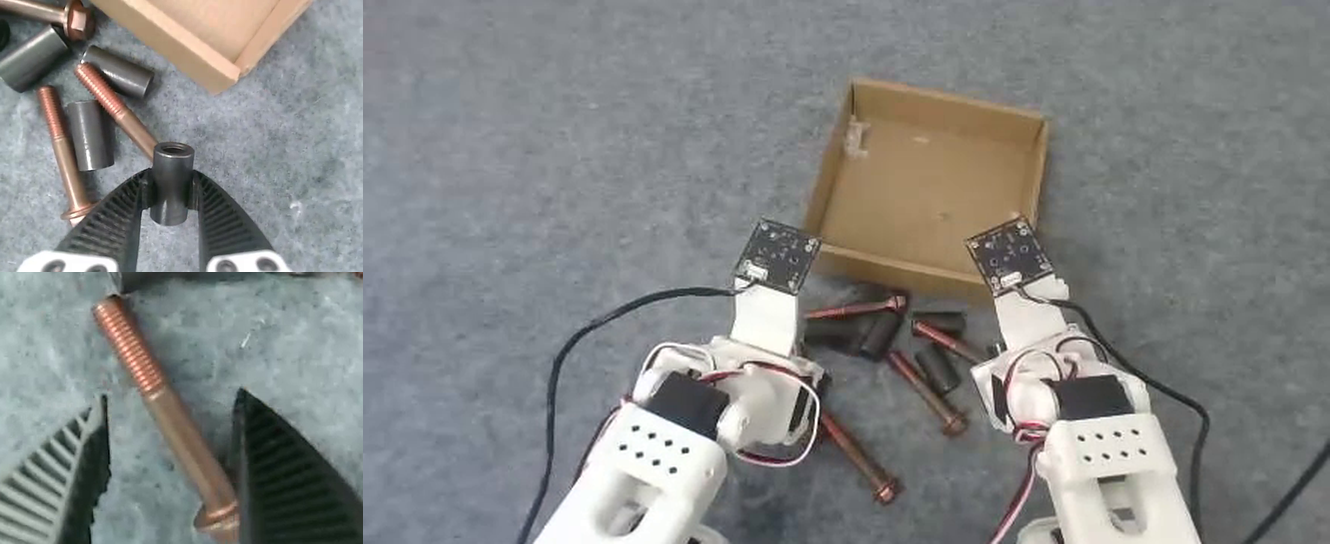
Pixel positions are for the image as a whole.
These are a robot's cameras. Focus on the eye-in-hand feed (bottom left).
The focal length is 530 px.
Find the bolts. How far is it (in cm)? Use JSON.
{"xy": [170, 410], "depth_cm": 14.1}
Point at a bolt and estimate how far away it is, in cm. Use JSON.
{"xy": [136, 358], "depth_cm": 14.1}
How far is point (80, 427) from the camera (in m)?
0.12
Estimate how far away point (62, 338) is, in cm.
14.8
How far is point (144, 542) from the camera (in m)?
0.15
